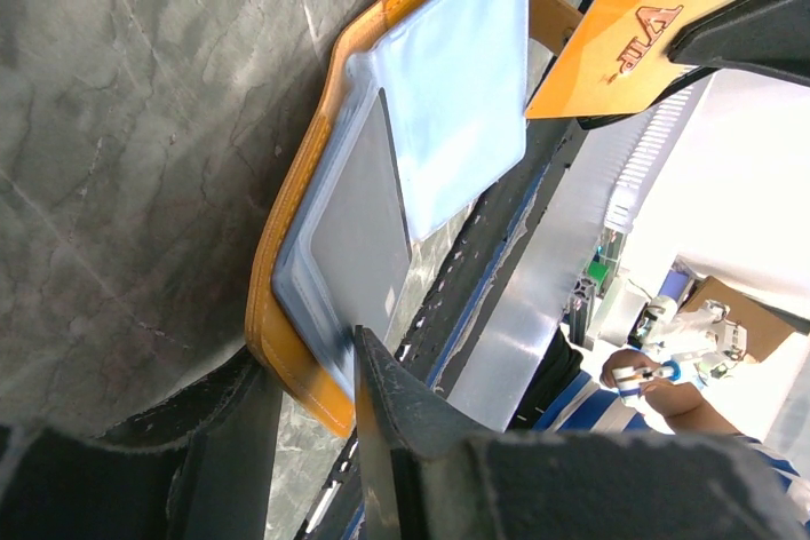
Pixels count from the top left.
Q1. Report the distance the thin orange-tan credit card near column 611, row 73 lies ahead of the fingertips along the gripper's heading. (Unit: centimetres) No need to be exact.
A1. 9 cm

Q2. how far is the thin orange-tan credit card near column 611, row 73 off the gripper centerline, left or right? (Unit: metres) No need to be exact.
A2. 0.10 m right

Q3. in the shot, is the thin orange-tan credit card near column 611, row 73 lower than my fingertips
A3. no

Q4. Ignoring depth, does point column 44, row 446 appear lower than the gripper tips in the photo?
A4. yes

